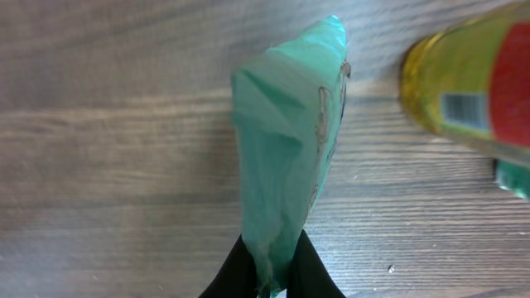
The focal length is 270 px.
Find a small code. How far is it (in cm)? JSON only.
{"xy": [464, 107], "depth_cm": 11.5}
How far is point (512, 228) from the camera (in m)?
0.19
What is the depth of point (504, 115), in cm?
9.5
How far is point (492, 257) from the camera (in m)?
0.20
